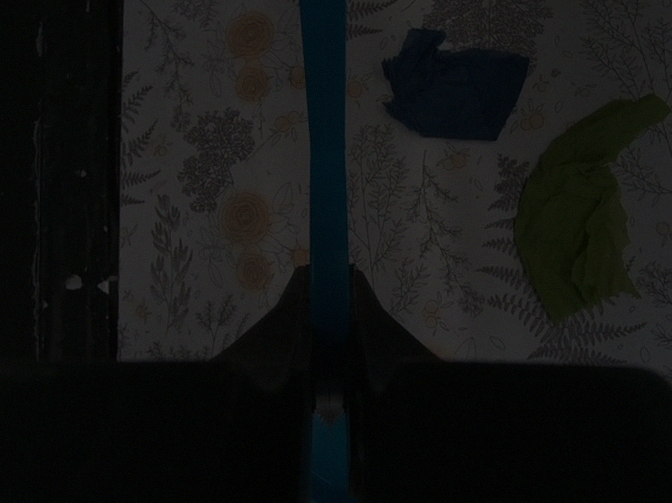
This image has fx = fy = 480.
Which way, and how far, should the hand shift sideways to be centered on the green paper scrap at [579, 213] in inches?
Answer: right: 6.3
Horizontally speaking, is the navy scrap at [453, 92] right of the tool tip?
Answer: Yep
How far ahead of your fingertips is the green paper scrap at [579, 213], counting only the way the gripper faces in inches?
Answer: 4.8
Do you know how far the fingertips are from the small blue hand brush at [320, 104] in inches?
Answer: 3.0
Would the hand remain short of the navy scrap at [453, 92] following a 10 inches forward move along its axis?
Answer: Nope
